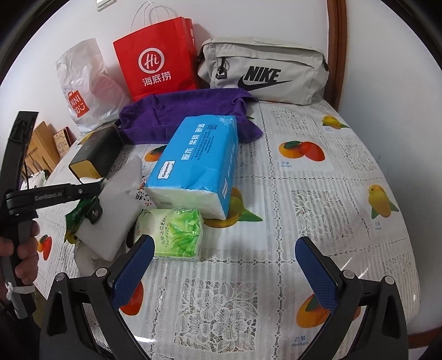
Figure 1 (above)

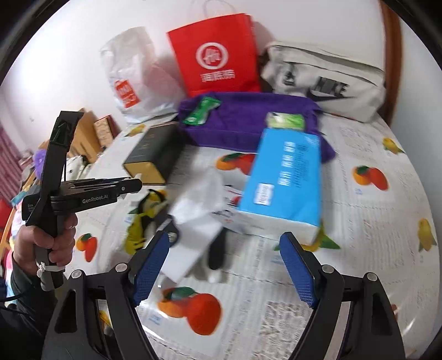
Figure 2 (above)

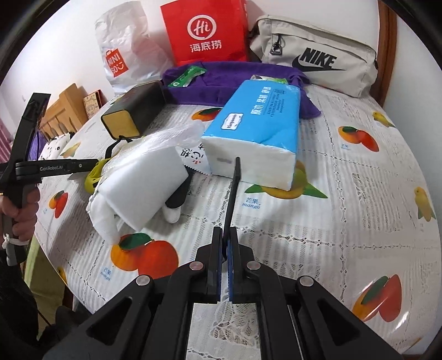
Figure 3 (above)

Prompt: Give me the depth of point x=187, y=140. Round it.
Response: 0.15 m from the camera.

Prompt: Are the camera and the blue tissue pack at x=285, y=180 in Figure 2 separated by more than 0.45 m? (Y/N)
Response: N

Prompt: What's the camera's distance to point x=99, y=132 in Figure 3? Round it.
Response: Close to 0.32 m.

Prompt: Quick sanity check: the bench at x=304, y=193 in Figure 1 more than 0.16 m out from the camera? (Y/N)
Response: Y

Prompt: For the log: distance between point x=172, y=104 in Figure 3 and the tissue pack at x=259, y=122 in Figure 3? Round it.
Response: Approximately 0.25 m.

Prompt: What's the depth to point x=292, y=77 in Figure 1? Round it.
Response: Depth: 0.34 m.

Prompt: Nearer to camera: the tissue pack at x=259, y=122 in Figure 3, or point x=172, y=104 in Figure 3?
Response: The closer one is the tissue pack at x=259, y=122 in Figure 3.

